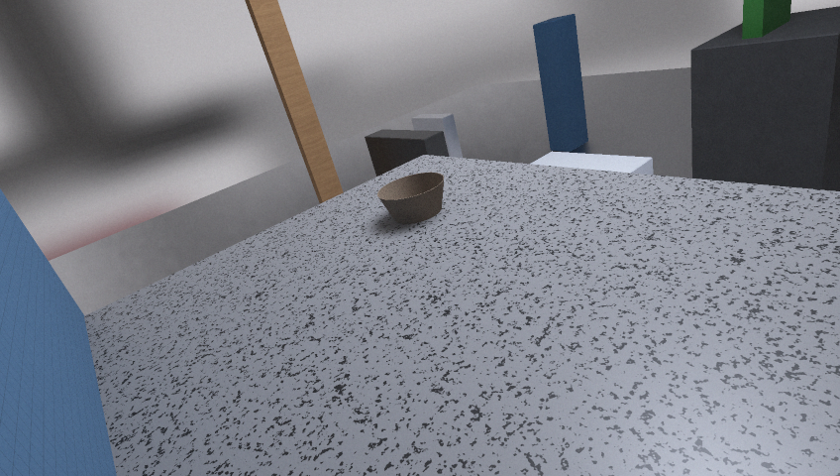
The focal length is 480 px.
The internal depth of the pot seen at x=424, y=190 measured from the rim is 0.05 metres.
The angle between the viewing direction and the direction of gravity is 66 degrees.
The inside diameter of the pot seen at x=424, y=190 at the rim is 0.13 metres.
